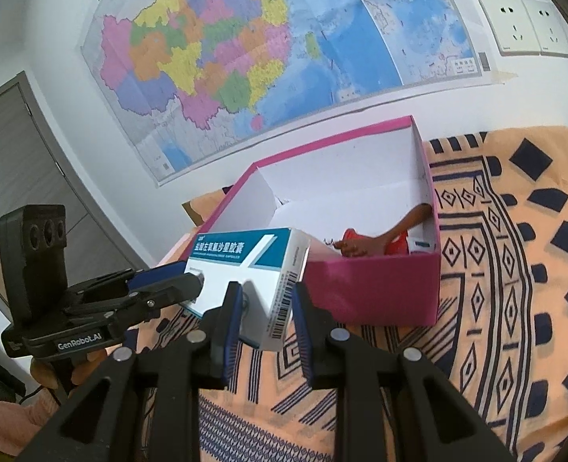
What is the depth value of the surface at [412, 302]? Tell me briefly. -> I'd say 17.2 centimeters.
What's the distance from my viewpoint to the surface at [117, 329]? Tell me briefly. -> 10.9 centimeters or so.
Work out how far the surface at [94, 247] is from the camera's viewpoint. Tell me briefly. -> 111.8 centimeters, roughly.
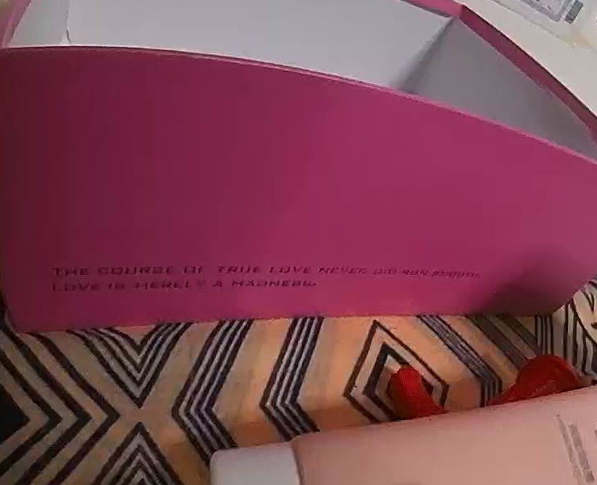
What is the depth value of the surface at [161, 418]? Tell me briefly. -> I'd say 15.2 centimeters.
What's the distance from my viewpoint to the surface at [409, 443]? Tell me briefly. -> 12.2 centimeters or so.
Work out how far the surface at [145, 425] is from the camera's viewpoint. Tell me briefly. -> 14.8 centimeters, roughly.
